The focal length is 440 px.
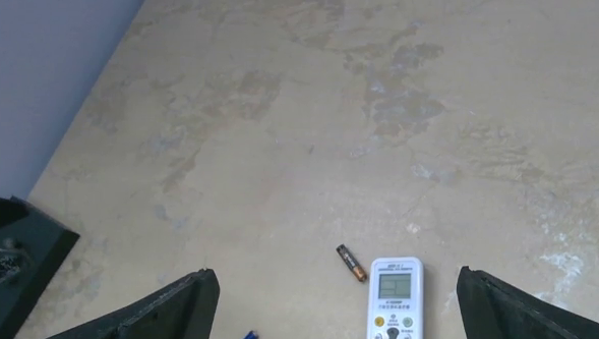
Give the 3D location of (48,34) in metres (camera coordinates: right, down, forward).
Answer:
(-0.410, -0.221, 0.775)

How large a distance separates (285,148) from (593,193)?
0.335 metres

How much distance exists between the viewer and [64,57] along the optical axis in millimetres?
798

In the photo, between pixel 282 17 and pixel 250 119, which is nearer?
pixel 250 119

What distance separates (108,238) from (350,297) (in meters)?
0.356

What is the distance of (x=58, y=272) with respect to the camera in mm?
616

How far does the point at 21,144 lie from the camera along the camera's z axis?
0.750m

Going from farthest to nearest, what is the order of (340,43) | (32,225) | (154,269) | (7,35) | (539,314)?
(7,35)
(32,225)
(340,43)
(154,269)
(539,314)

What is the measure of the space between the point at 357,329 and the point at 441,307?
0.081 meters

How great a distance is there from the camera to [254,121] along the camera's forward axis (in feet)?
1.947

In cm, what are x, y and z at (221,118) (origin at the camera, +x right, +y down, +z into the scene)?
(-10.6, -6.9, 62.5)

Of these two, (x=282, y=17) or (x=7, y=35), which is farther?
(x=7, y=35)

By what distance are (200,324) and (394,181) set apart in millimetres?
353

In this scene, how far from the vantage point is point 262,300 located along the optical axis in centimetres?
46.0

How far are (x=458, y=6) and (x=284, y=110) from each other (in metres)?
0.252

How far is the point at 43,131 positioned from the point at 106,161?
16.7cm

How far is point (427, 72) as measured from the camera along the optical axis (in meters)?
0.509

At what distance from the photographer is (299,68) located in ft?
1.986

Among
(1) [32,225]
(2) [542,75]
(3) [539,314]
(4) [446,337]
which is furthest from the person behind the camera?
(1) [32,225]

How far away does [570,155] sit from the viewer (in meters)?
0.391

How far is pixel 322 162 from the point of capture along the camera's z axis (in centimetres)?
51.2

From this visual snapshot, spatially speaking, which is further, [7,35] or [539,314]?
[7,35]

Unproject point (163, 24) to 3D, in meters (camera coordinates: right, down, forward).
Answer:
(-0.235, -0.251, 0.808)
